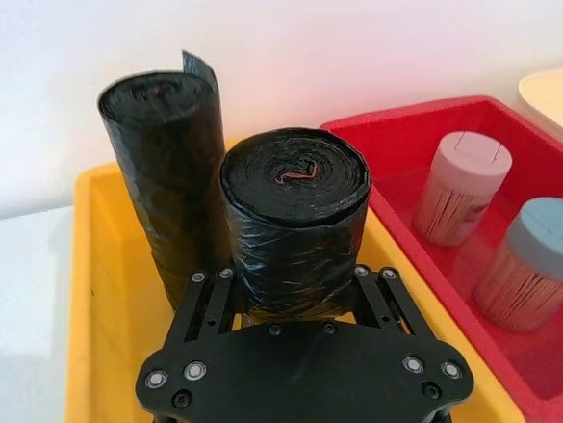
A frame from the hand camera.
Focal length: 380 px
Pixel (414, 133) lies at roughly 40 cm from the camera.
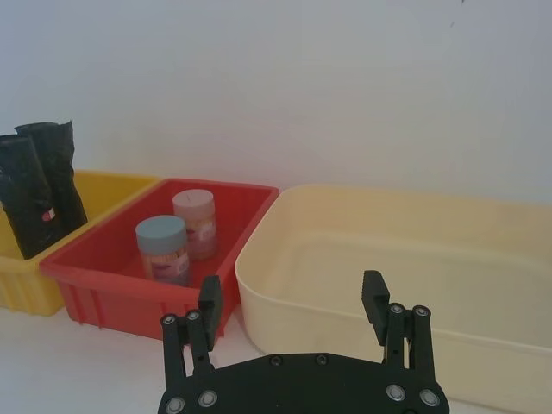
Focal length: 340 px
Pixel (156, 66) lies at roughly 53 cm from the camera.
